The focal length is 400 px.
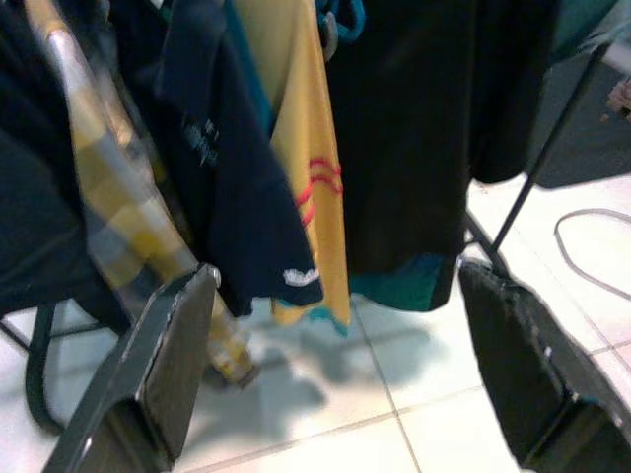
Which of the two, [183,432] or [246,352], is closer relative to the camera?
[183,432]

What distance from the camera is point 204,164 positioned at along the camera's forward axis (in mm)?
422

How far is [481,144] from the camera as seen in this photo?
1.579 ft

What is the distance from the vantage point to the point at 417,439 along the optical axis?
0.804 m

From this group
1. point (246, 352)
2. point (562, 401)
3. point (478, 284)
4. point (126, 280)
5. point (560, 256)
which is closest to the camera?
point (562, 401)

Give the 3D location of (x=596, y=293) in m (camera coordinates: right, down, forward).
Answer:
(0.705, 0.151, 1.013)

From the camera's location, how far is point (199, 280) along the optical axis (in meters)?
0.098

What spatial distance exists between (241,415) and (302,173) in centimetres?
62.9

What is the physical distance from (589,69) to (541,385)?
0.663 meters

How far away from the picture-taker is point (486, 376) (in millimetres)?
94

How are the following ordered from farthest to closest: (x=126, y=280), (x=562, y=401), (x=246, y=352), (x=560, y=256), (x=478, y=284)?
(x=560, y=256), (x=246, y=352), (x=126, y=280), (x=478, y=284), (x=562, y=401)

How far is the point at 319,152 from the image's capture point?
392 mm

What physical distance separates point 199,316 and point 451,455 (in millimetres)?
856

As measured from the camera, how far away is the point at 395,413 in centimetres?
83.3

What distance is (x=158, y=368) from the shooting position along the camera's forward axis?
0.071m

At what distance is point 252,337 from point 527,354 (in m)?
0.906

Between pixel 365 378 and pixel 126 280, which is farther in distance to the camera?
pixel 365 378

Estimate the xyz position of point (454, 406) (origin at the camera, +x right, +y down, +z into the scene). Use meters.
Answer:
(0.284, 0.365, 0.843)

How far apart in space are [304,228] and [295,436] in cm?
56.6

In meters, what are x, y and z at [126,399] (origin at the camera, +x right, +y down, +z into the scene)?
(-0.031, 0.027, 0.064)

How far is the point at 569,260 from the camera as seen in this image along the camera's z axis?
108.1 cm

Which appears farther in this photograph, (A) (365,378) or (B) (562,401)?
(A) (365,378)

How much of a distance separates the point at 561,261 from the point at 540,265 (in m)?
0.061
